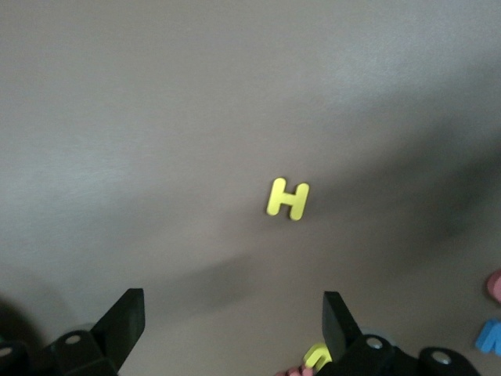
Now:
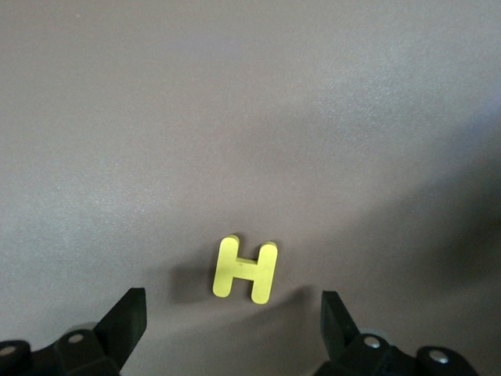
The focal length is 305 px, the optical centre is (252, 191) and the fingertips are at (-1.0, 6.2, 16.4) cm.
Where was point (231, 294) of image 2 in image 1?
[279, 213]
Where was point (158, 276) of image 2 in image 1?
[231, 203]
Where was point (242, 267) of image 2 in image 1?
[286, 197]
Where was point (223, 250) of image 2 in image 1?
[275, 187]
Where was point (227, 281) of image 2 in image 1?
[276, 205]
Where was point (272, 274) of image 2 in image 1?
[304, 202]
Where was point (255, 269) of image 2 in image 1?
[294, 198]
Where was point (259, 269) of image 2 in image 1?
[297, 198]
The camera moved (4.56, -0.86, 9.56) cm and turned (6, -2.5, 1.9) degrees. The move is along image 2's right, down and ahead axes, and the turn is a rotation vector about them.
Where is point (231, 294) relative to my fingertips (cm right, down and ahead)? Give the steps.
In image 1: (279, 213)
Lens distortion: small
Corrected for the turn = (279, 213) rotated by (-6, 2.5, -1.9) degrees = (294, 245)
Shift in x = 294 - 231 = 63 px
Pixels from centre = 294 - 252 = 42 px
Depth = (focal length * move right - pixels from centre * move ahead) / shift = (305 * 4.56 - 42 * 9.56) / 63 = (1390.8 - 401.52) / 63 = 989.28 / 63 = 15.7 cm
Right of the camera = (x - centre x) * depth / focal length = (231 - 252) * 15.7 / 305 = -1.1 cm
Down from the camera = (y - centre y) * depth / focal length = (294 - 191) * 15.7 / 305 = 5.3 cm
Offset = (right, down, depth) - fingertips = (-1.1, 5.3, 15.7) - (-1.0, 6.2, 16.4) = (-0.1, -0.9, -0.7) cm
Between the fingers? yes
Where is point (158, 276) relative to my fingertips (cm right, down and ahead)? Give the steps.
In image 1: (231, 203)
Lens distortion: small
Corrected for the turn = (231, 203) rotated by (-6, 2.5, -1.9) degrees = (245, 236)
Shift in x = 245 - 158 = 87 px
Pixels from centre = 245 - 252 = -7 px
Depth = (focal length * move right - pixels from centre * move ahead) / shift = (305 * 4.56 - (-7) * 9.56) / 87 = (1390.8 - (-66.92)) / 87 = 1457.72 / 87 = 16.8 cm
Right of the camera = (x - centre x) * depth / focal length = (158 - 252) * 16.8 / 305 = -5.2 cm
Down from the camera = (y - centre y) * depth / focal length = (276 - 191) * 16.8 / 305 = 4.7 cm
Offset = (right, down, depth) - fingertips = (-5.2, 4.7, 16.8) - (-1.0, 6.2, 16.4) = (-4.2, -1.5, 0.4) cm
Between the fingers? maybe
